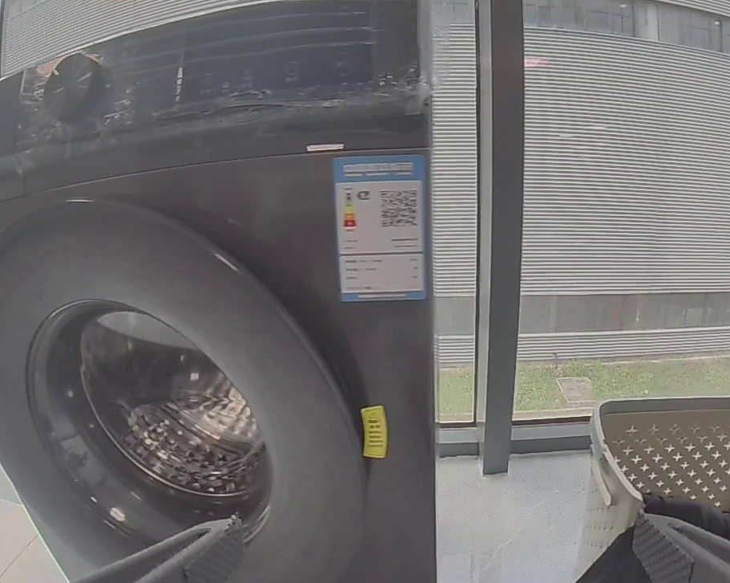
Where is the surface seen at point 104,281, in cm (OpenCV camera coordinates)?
(-21.5, -1.0, 32.2)

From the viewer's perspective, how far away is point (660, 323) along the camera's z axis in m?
0.924

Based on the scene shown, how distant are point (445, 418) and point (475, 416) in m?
0.080

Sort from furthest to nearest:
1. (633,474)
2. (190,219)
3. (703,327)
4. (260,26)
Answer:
(703,327) > (633,474) > (190,219) > (260,26)

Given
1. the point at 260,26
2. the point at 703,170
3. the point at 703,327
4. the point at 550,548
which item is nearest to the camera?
the point at 260,26

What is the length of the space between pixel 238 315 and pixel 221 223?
7.6 centimetres

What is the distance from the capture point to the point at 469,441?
1.012m

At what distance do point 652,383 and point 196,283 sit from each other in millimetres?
1164

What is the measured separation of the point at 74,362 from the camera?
42.9cm

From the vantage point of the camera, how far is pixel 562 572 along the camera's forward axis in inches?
24.40

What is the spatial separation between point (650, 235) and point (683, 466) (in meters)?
0.567

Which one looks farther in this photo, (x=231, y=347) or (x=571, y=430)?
(x=571, y=430)

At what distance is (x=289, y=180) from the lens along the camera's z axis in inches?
11.97

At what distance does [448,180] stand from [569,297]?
16.22 inches

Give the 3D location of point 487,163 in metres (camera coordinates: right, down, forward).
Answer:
(0.233, -0.253, 0.775)

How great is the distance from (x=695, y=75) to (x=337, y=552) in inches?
46.54

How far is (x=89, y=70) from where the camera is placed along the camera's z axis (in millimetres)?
297

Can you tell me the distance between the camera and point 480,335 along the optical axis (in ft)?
3.032

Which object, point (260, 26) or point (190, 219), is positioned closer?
point (260, 26)

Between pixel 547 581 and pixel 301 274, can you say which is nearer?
pixel 301 274

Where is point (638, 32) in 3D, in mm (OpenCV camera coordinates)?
(603, -614, 745)

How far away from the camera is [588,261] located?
91.2 centimetres

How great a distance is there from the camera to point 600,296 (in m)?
0.931
